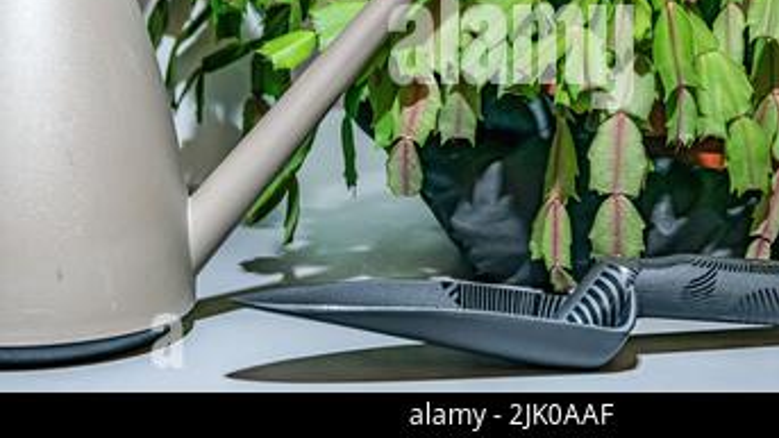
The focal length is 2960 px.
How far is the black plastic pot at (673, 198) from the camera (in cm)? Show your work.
Edges: (421, 183), (751, 207)
Physical span ≈ 15.7 cm
Apparent span = √((751 - 421)² + (207 - 183)²) = 331 px
Distance = focal length · physical span / apparent span = 2960 · 15.7 / 331 = 140.4 cm
